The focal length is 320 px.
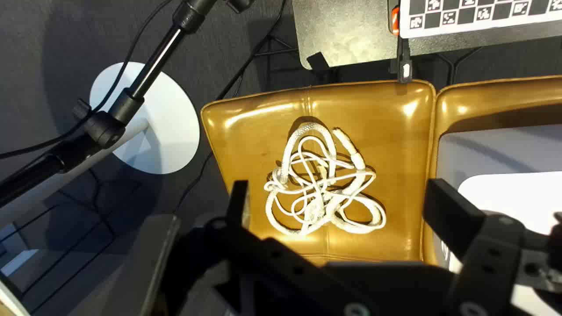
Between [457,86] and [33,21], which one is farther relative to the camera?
[33,21]

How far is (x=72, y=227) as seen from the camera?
7.176 ft

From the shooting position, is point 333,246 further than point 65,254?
No

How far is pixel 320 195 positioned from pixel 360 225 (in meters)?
0.127

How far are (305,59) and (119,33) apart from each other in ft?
4.071

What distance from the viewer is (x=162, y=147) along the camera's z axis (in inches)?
67.52

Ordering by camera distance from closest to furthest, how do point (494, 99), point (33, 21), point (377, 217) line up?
point (494, 99)
point (377, 217)
point (33, 21)

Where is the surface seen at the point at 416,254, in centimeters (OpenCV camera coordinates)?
(30.3, 21.5, 71.4)

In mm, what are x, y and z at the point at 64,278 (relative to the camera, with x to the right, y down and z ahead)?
(-1377, 766, 2055)

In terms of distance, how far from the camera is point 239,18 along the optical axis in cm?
131.9

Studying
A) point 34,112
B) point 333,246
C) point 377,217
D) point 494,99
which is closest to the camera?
point 494,99

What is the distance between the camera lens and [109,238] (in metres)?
2.152

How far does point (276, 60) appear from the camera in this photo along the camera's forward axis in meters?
1.341

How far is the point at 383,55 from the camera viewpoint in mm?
537

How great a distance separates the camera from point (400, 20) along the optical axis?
45.3 centimetres

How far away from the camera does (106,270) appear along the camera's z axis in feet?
6.735

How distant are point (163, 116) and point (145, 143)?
8.40 inches

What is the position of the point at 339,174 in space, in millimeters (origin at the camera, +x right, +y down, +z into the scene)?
(123, 35, 675)

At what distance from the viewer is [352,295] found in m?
0.074

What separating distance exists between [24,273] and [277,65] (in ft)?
7.294

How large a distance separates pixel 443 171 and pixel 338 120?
0.676ft

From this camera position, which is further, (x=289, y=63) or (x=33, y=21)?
(x=33, y=21)

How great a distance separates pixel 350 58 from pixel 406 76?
98 millimetres
